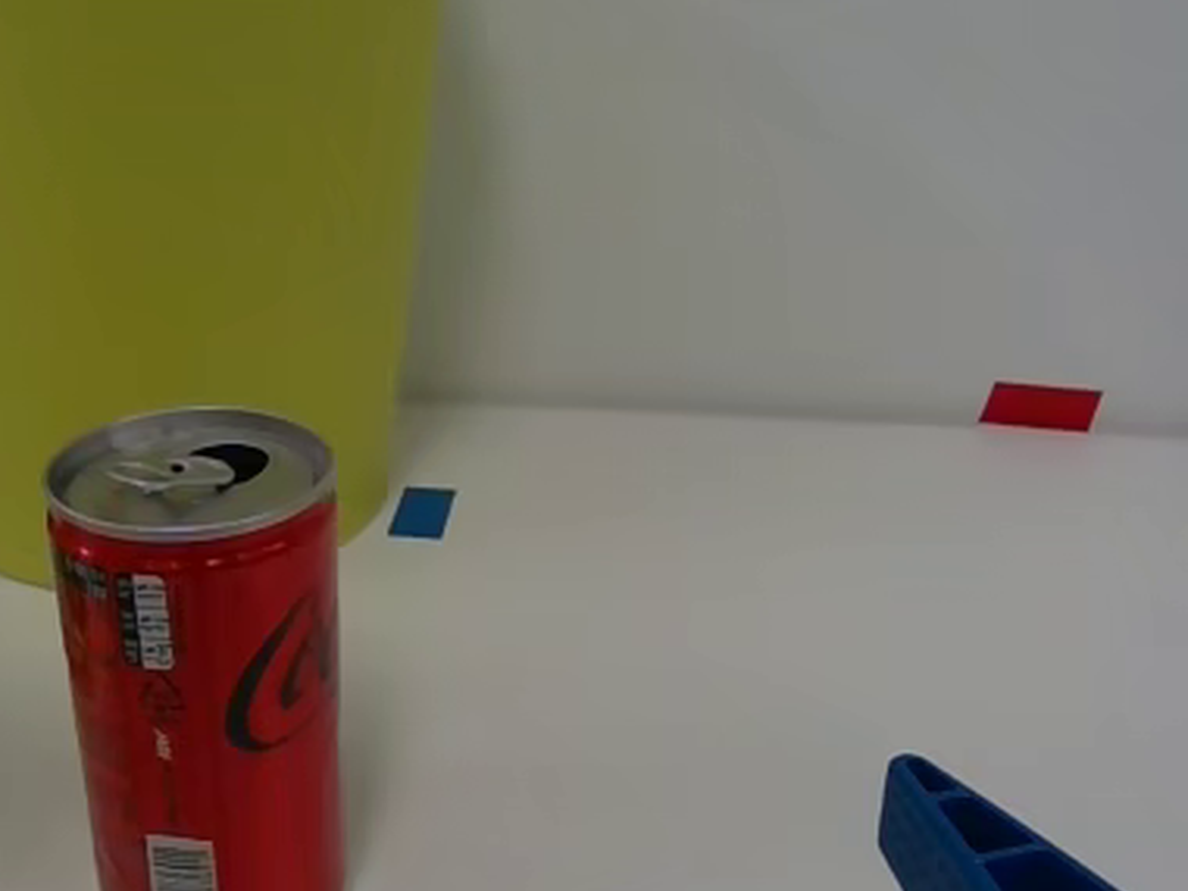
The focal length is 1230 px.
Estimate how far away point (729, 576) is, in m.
0.391
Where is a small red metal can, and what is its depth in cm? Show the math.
Pixel: (198, 686)
Edge pixels: (73, 694), (339, 690)
Size in the image = sqrt((339 - 73)**2 + (694 - 690)**2) = 266 px
Actual size ~ 4.9 cm
Distance = focal length * actual size / size in the image = 1230 * 4.9 / 266 = 22.7 cm
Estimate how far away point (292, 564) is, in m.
0.212
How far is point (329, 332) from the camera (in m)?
0.371
